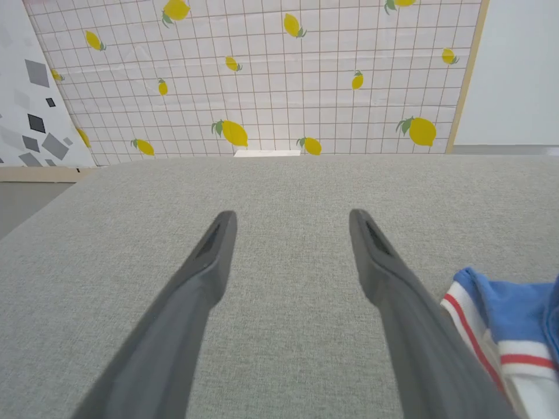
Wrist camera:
How far is point [316, 337] from me, looking through this camera? Reply in plain English. Answer: Depth: 18.7 cm.
Taking depth into account, what's the distance between point [483, 144] and point [316, 337]? Reply in plain English. Answer: My estimate is 116.7 cm.
Where along the depth axis is point [150, 277], counting from the camera? Reply in plain English. Answer: Depth: 24.1 cm.
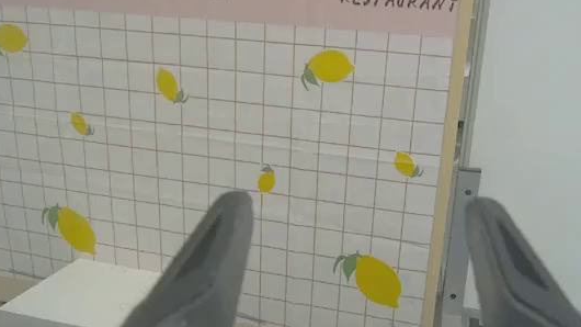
How far is point [58, 188] from me, looking through this camera? Reply in plain English. Answer: Depth: 108.4 cm.
Taking depth into account, what's the distance between point [420, 92] and point [471, 181]? Reply in plain English. Answer: My estimate is 25.8 cm.
Where along the depth axis is point [471, 181], counting from the camera? Reply in plain English. Answer: Depth: 98.8 cm.
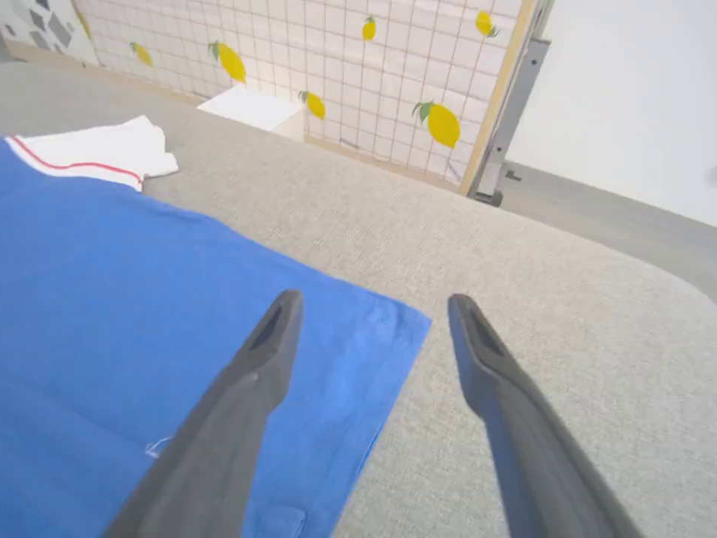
How far is point [159, 270] from me, looking through this camera? Reply in plain English. Answer: Depth: 28.4 cm.
Taking depth into account, what's the distance between point [81, 96] and point [162, 65]? Reply in plain English. Answer: My estimate is 77.0 cm.
Where along the depth axis is point [162, 65], counting from the camera? Reply in plain English. Answer: Depth: 110.0 cm.
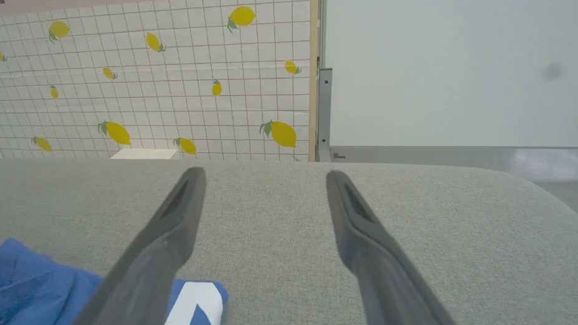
How far is point [133, 124] from me, looking through this camera? Reply in plain English. Answer: Depth: 102.4 cm.
Taking depth into account, what's the distance between point [133, 124] and point [213, 22]? Reply in plain English. Answer: My estimate is 46.0 cm.
Where along the depth axis is point [199, 181], counting from the camera? Reply in plain English. Answer: Depth: 10.2 cm.
